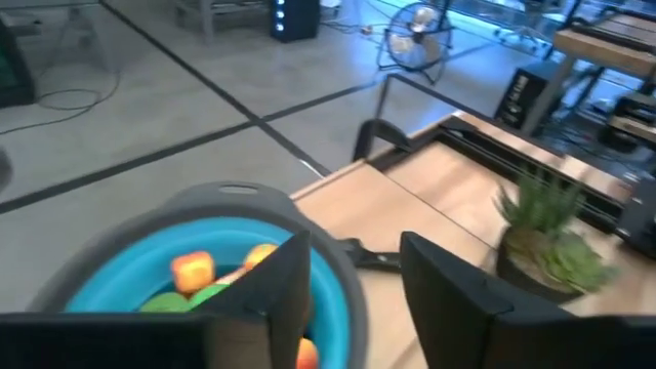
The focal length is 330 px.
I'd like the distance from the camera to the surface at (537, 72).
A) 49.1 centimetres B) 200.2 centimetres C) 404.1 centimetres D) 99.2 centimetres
B
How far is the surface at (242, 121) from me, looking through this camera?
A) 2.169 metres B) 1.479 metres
A
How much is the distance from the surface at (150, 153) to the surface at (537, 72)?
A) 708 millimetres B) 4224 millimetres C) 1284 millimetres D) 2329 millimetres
D
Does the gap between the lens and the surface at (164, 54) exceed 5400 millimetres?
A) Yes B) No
B
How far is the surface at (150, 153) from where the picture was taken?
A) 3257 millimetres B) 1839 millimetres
B
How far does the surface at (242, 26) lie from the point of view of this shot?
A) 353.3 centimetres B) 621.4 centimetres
A
